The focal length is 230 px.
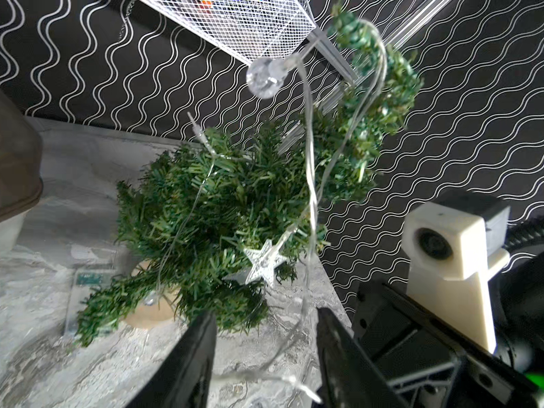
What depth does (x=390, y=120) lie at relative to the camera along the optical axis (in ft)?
0.336

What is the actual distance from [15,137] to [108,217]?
0.246 metres

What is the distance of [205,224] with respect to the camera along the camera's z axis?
0.233 m

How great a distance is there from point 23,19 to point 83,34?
6.4 cm

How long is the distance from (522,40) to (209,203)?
0.802 metres

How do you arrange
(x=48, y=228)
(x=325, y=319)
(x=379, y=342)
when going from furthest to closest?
(x=48, y=228), (x=379, y=342), (x=325, y=319)

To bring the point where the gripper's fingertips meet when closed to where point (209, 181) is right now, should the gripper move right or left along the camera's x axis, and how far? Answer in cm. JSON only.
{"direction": "left", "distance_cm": 5.7}

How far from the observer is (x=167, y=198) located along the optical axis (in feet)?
0.664

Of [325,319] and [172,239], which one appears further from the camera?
[172,239]

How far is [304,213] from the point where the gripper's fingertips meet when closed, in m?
0.077

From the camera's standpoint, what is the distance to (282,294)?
0.607m

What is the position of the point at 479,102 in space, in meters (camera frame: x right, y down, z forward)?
(0.528, -0.243, 0.579)

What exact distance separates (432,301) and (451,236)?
0.185 ft

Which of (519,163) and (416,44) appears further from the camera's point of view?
(416,44)

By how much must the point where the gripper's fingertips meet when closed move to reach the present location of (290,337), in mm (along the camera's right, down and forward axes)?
(44, 246, 451)

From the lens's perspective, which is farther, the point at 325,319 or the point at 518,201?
the point at 518,201

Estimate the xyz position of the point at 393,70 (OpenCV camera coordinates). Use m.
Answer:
(0.049, -0.050, 0.090)

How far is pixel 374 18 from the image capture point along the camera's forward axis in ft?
1.941

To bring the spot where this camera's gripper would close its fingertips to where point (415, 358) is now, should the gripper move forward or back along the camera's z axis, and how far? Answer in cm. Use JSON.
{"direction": "forward", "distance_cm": 4.1}

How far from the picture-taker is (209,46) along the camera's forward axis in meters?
0.451

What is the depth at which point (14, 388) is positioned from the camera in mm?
250

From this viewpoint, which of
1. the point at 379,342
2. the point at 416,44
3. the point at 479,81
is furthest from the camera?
the point at 416,44

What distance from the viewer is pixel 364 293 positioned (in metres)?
0.197

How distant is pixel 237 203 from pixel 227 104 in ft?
1.556

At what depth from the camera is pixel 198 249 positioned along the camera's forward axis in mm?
214

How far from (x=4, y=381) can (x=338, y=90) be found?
0.917 metres

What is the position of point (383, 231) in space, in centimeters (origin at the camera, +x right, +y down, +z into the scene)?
(35.4, 7.8, 73.7)
